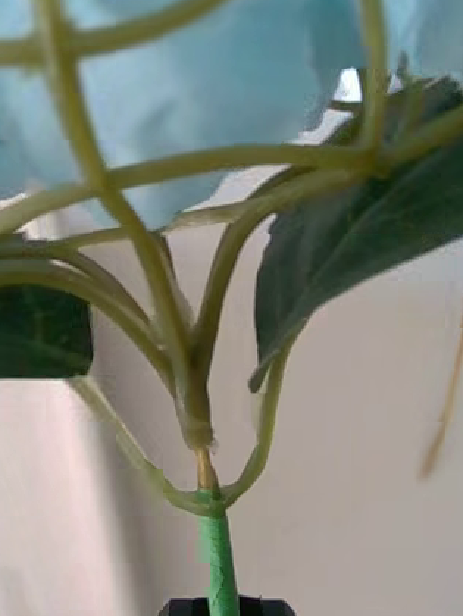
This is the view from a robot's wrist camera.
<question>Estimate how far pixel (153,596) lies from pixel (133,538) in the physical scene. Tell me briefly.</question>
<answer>The direct distance between pixel (133,538) and pixel (153,596) works out to 4.5 cm.</answer>
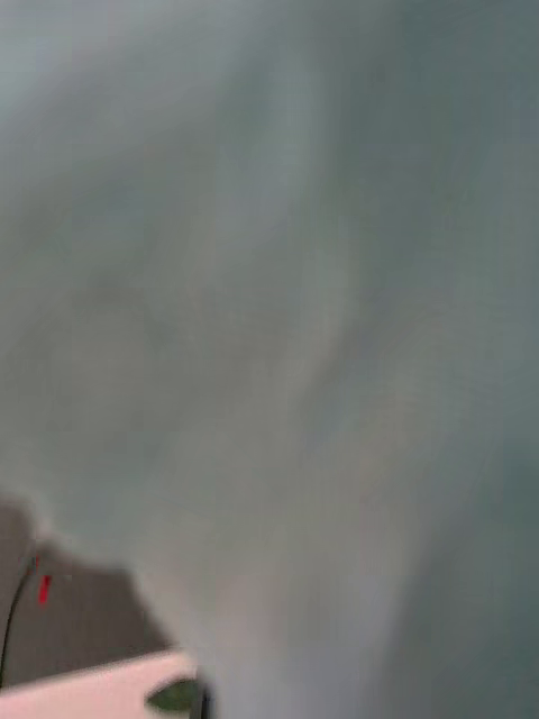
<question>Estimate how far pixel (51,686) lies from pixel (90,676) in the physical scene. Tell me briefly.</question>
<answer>The direct distance between pixel (90,676) and pixel (51,686) works out to 3.2 cm.</answer>
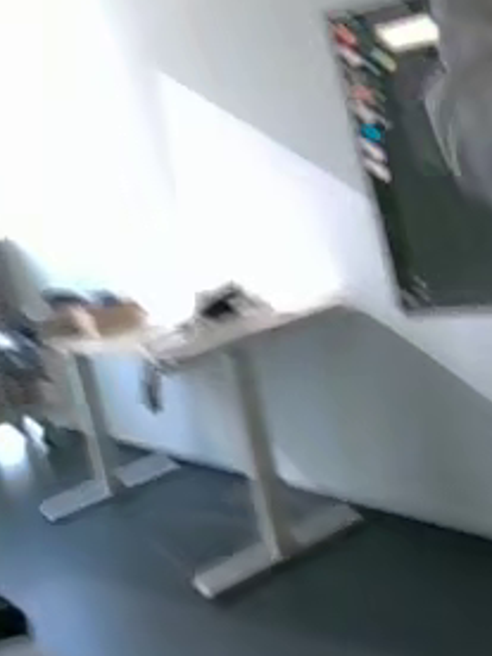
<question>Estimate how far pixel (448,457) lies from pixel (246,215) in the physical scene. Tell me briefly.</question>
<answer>The direct distance between pixel (246,215) and pixel (448,457) works out to 96.7 cm.</answer>
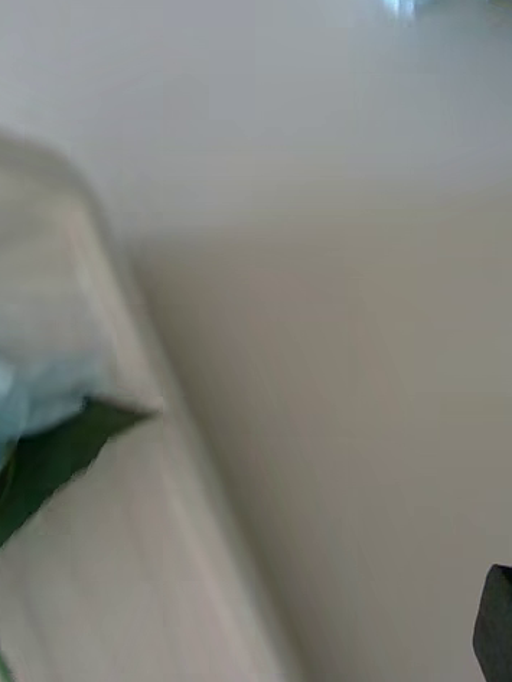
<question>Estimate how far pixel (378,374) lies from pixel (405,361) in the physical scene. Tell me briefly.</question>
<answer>The direct distance between pixel (405,361) and pixel (378,374) works out to 1.5 cm.</answer>
